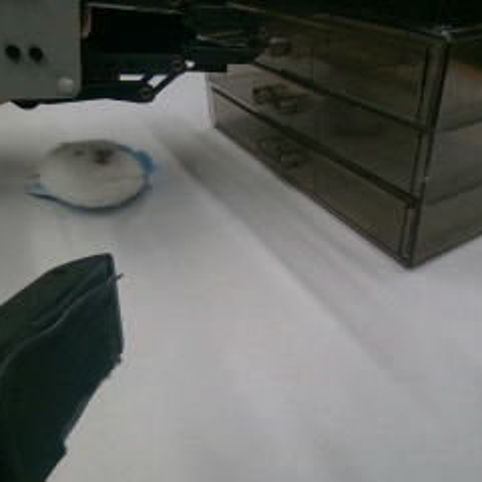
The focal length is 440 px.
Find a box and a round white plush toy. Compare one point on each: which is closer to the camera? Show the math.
Box: pixel (414, 115), depth ≈ 17.5 cm
Round white plush toy: pixel (93, 173), depth ≈ 24.5 cm
Depths: 17.5 < 24.5
Answer: box
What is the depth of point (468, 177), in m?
0.20
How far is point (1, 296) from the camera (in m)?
0.21
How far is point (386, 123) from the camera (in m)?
0.19
